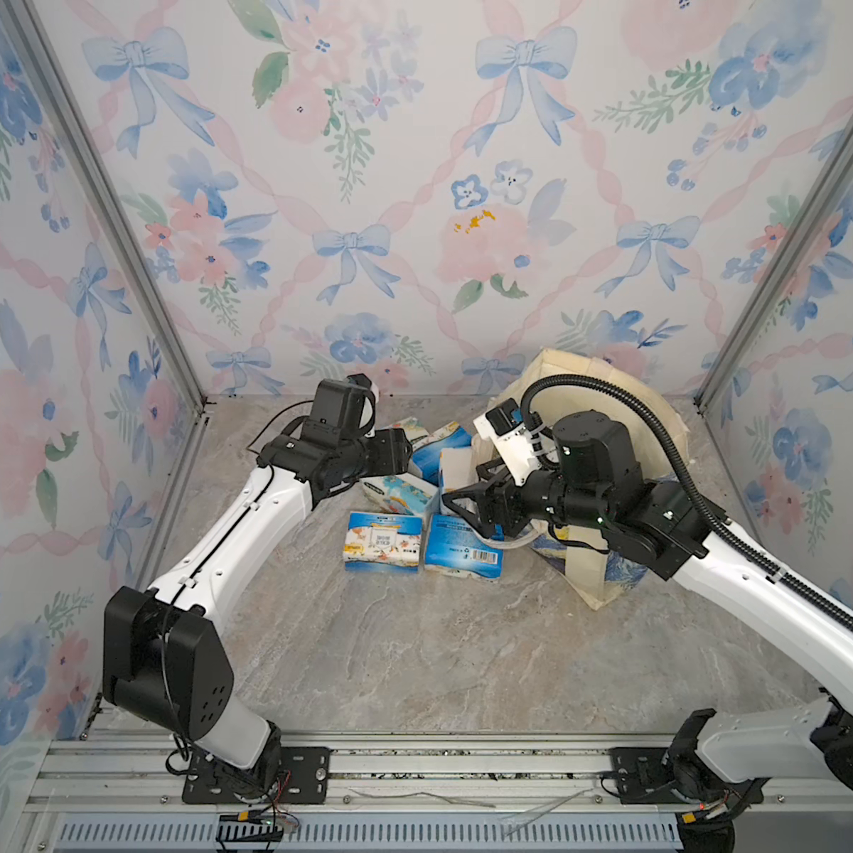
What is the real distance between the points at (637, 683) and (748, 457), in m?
0.564
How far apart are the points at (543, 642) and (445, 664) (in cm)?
16.8
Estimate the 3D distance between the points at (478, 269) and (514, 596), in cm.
61.8
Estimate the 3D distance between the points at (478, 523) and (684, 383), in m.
0.881
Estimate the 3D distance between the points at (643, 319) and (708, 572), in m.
0.786
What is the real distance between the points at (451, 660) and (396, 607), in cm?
12.9
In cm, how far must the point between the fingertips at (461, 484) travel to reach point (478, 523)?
8.6
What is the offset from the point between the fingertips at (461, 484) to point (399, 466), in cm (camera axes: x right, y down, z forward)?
-8.3, -2.1, 7.0
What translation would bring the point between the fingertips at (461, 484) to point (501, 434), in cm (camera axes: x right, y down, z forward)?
3.7, -6.1, -9.5
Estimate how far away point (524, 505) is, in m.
0.601
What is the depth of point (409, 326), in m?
1.128
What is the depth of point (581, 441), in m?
0.503
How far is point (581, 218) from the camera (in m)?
0.953
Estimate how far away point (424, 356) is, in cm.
119.1
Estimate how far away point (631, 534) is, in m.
0.494
